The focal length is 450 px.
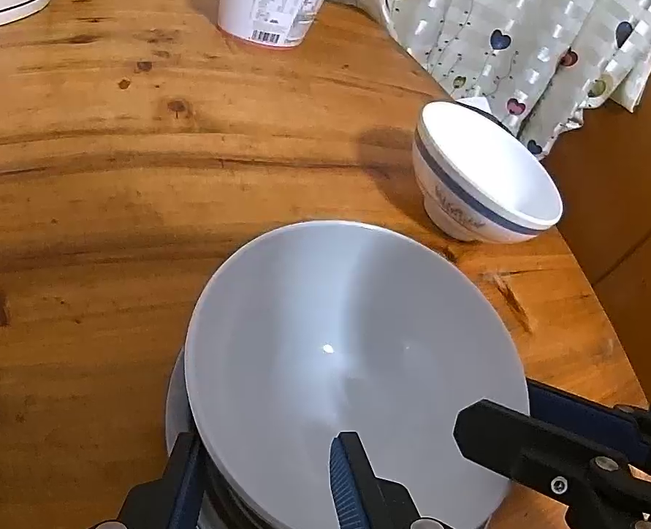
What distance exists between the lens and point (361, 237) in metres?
0.164

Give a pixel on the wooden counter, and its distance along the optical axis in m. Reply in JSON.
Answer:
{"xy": [49, 193], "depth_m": 0.204}

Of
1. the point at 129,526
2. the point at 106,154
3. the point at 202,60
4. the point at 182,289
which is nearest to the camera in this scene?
the point at 129,526

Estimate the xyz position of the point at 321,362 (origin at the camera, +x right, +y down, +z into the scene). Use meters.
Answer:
(-0.001, 0.036, 0.164)

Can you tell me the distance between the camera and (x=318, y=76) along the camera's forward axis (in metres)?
0.392

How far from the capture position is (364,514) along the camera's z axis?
8.0cm

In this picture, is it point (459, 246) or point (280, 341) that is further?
point (459, 246)

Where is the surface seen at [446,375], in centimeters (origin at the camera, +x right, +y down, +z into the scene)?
(4.7, 4.1, 16.2)

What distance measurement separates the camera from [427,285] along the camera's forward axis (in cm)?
16.7

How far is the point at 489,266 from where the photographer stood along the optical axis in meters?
0.303

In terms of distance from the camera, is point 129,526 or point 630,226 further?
point 630,226

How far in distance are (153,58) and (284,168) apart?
16.2 centimetres

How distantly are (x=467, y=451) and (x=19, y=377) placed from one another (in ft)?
0.550

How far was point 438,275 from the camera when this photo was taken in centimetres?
16.5

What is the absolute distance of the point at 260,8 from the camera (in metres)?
0.361

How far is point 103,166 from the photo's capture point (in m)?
0.229

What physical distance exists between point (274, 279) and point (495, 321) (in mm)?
81

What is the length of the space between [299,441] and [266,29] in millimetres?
371
